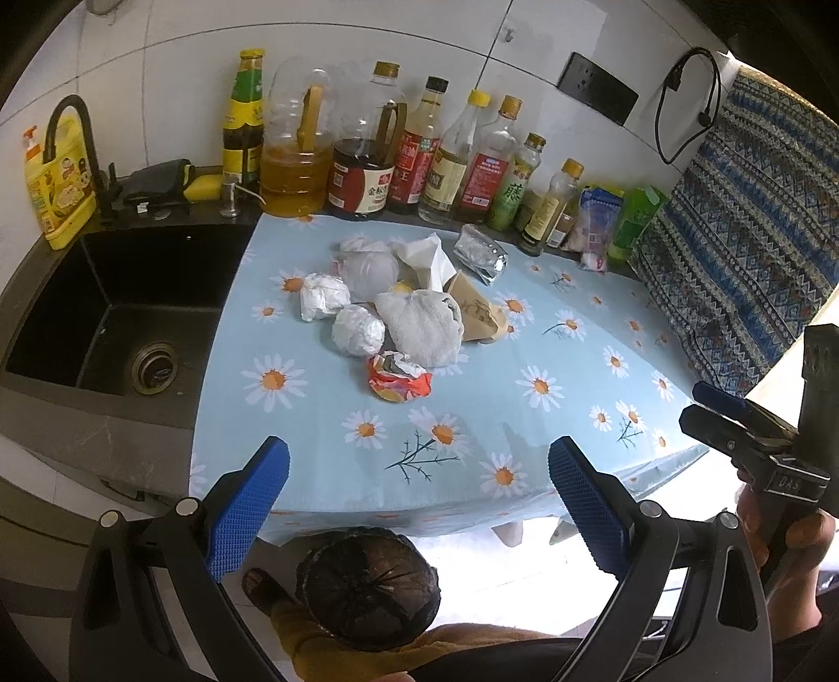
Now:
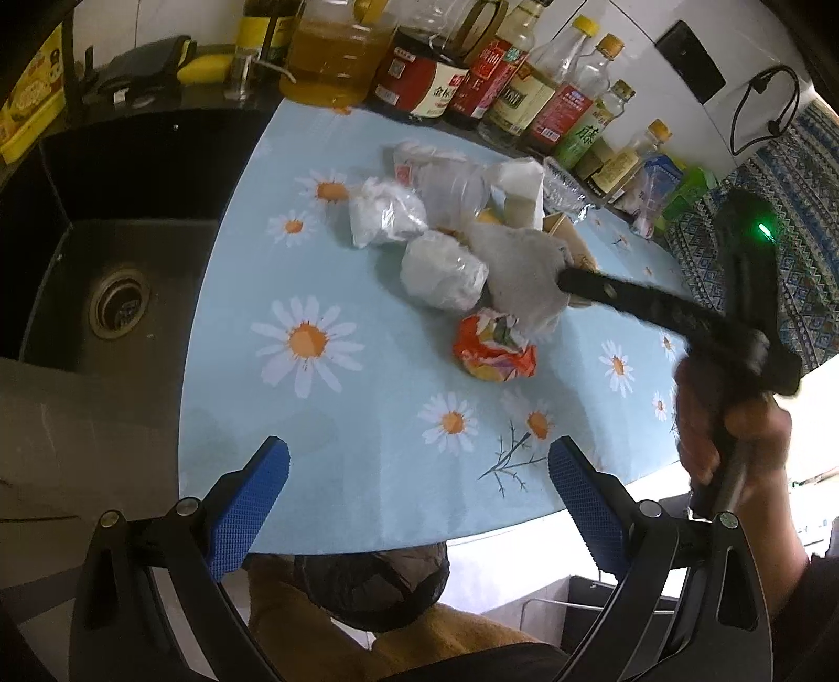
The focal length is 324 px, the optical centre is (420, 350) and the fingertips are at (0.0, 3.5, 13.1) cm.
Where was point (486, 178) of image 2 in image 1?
[401, 257]
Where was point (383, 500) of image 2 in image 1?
[317, 478]
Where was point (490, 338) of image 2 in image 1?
[381, 368]
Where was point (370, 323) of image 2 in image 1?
[313, 368]
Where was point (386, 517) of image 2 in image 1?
[319, 489]
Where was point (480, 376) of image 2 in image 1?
[387, 398]
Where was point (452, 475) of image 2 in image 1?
[365, 464]
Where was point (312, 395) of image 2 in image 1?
[274, 411]
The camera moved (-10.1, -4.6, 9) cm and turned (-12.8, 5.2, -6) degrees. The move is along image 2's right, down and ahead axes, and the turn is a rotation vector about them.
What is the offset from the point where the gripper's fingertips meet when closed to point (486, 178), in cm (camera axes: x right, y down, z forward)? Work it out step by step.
Same point in image 1: (401, 257)
Lens distortion: too large to triangulate
Estimated depth ~ 24.6 cm
Right of the camera ~ 5.7 cm
Down from the camera ~ -14.8 cm
Offset = (right, down, depth) - fingertips = (5.7, -14.8, 24.6) - (0.0, 3.5, 13.1) = (5.7, -18.3, 11.5) cm
If I closed now, would that point be between the fingertips? no
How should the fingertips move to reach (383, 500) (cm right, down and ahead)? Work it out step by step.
Same point in image 1: (317, 478)
Lens distortion: small
Corrected for the turn = (317, 478) rotated by (12.8, -5.2, 6) degrees = (282, 390)
Parallax in y = 390 - 500 = -110 px
Pixels from centre = 390 - 350 = 40 px
Depth = (focal length * move down - pixels from centre * move ahead) / parallax = (324 * (-4.6) - 40 * 9) / (-110) = (-1490.4 - 360) / (-110) = -1850.4 / (-110) = 16.8 cm
Right of the camera ~ -2.1 cm
Down from the camera ~ 8.4 cm
Offset = (right, down, depth) - fingertips = (-2.1, 8.4, 16.8) - (0.0, 3.5, 13.1) = (-2.1, 4.9, 3.7) cm
If I closed now, would that point be between the fingertips? no
